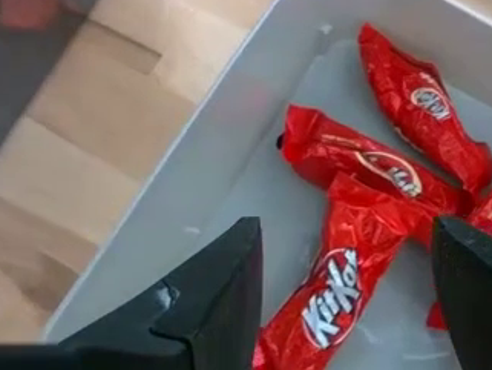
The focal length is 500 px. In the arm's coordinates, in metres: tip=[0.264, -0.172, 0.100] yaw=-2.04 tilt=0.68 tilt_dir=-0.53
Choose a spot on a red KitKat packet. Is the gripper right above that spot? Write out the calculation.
Red KitKat packet: pixel (371, 220)
Spot straight below the gripper: (330, 276)
Error right in the image ≈ 0.016 m
Error up in the image ≈ 0.022 m
Image right, in the arm's axes = (cos(yaw), sin(yaw)) = (cos(-2.04), sin(-2.04)) = (-0.452, -0.892)
Image up, in the arm's axes = (-sin(yaw), cos(yaw)) = (0.892, -0.452)
Move = error right × image right + error up × image up = 0.016 × (-0.452, -0.892) + 0.022 × (0.892, -0.452) = (0.012, -0.024) m
Target = tip + move = (0.264, -0.172) + (0.012, -0.024) = (0.276, -0.196) m
Distance to move = √(0.012² + (-0.024)²) = 0.027 m
Lined up (within 0.02 m)? 0.027 ≥ 0.02, so no
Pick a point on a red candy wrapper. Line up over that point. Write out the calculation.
Red candy wrapper: pixel (405, 82)
Spot straight below the gripper: (330, 276)
Error right in the image ≈ 0.033 m
Error up in the image ≈ 0.083 m
Image right, in the arm's axes = (cos(yaw), sin(yaw)) = (cos(-2.04), sin(-2.04)) = (-0.452, -0.892)
Image up, in the arm's axes = (-sin(yaw), cos(yaw)) = (0.892, -0.452)
Move = error right × image right + error up × image up = 0.033 × (-0.452, -0.892) + 0.083 × (0.892, -0.452) = (0.059, -0.067) m
Target = tip + move = (0.264, -0.172) + (0.059, -0.067) = (0.323, -0.239) m
Distance to move = √(0.059² + (-0.067)²) = 0.089 m
Lined up already (within 0.02 m)? 0.089 ≥ 0.02, so no
